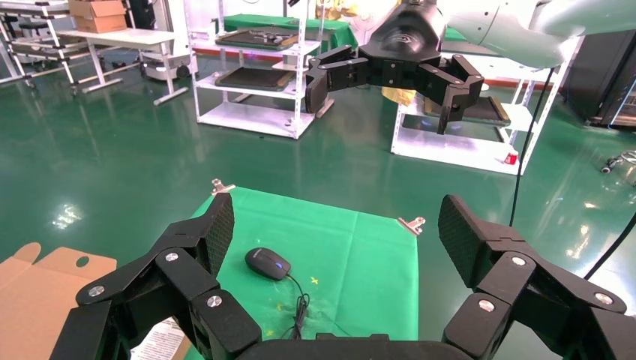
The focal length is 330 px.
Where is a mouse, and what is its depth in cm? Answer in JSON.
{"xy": [265, 262], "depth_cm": 73.1}
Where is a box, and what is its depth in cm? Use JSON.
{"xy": [94, 16], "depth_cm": 294.9}
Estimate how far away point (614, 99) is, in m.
2.946
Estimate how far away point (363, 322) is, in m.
0.654
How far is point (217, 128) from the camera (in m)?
2.767
